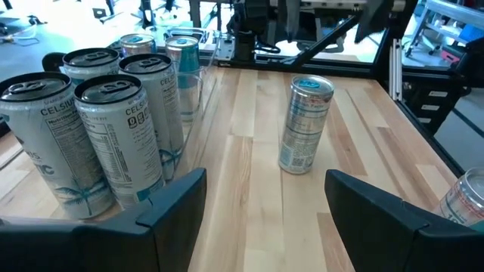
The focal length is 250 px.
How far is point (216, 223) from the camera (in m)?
0.295
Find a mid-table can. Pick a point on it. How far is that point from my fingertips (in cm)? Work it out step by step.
Where the fingertips would meet: at (267, 181), depth ≈ 11.0 cm
Mid-table can: at (311, 88), depth ≈ 29.6 cm
Ahead = object depth − fingertip depth = 29.6 − 11.0 = 18.6 cm
Right of the fingertips ≈ 7.2 cm
Down from the fingertips ≈ -8.0 cm
Straight-line distance = √(ahead² + right² + down²) = √(18.6² + 7.2² + (-8.0)²) = 21.5 cm
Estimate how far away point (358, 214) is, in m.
0.080
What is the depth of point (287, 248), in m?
0.274
